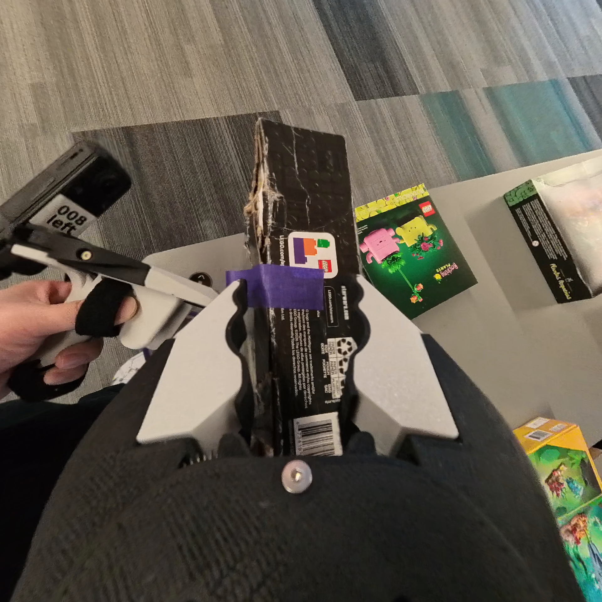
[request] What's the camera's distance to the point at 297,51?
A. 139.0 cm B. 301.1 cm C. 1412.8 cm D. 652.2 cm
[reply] A. 139.0 cm
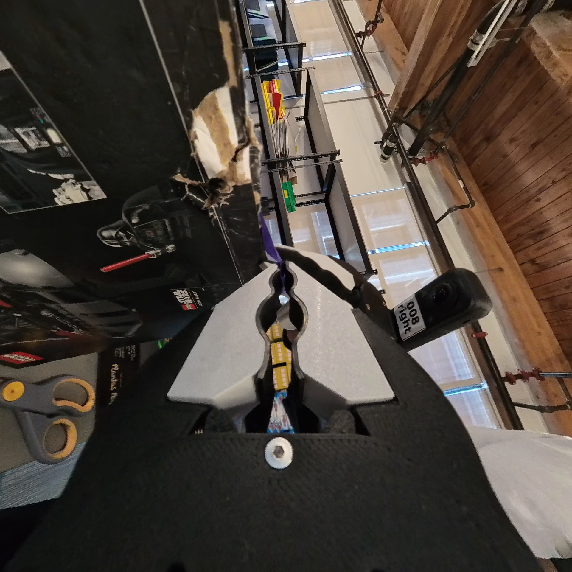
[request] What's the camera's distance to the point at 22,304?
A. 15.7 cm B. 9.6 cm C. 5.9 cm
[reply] A. 15.7 cm
